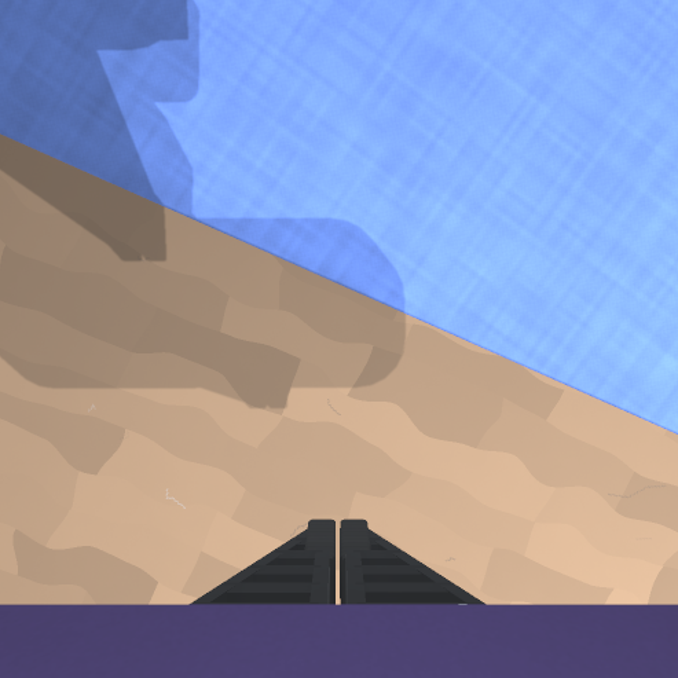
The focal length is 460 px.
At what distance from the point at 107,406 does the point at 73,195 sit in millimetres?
81

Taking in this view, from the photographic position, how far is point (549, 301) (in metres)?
0.181

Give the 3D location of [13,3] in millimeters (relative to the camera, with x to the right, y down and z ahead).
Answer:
(-119, -122, 173)

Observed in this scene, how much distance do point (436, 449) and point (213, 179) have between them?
0.136 metres

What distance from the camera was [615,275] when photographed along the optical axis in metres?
0.180

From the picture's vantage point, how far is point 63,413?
18.1cm

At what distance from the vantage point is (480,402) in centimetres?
18.2

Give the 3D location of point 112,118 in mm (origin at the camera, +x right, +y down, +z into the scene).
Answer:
(-85, -82, 175)

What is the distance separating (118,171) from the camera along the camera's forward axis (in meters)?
0.176

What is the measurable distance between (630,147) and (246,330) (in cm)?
16.2

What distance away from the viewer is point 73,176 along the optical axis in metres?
0.175

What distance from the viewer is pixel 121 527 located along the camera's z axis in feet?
0.602

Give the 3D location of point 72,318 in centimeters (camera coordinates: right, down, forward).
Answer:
(-10.3, -0.8, 17.9)

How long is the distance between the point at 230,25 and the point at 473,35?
9.0 cm

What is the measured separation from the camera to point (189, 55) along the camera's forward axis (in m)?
0.174

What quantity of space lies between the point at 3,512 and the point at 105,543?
0.138ft

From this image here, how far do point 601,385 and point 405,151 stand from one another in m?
0.120

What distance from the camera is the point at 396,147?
17.7 cm
